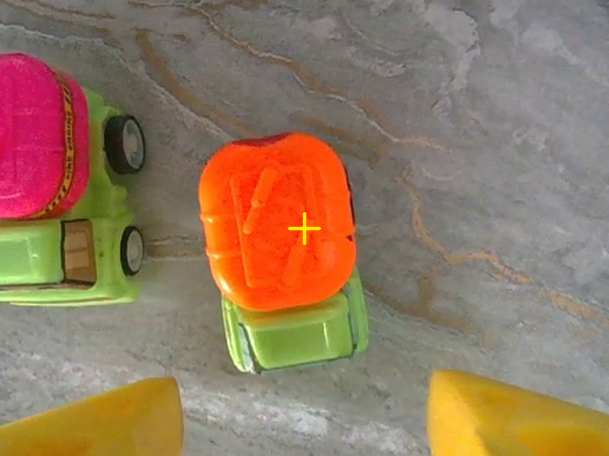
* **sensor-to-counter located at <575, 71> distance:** 11.5 centimetres.
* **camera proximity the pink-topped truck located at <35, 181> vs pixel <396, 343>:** The pink-topped truck located at <35, 181>.
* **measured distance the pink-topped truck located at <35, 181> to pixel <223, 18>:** 5.5 centimetres.
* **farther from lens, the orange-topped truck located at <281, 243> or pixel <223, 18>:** Pixel <223, 18>.
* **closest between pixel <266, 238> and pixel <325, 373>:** Pixel <266, 238>.
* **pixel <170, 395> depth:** 8.9 centimetres.
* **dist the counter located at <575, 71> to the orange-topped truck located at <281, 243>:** 7.7 centimetres.
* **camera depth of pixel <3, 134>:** 8.9 centimetres.
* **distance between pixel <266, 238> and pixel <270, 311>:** 1.5 centimetres.
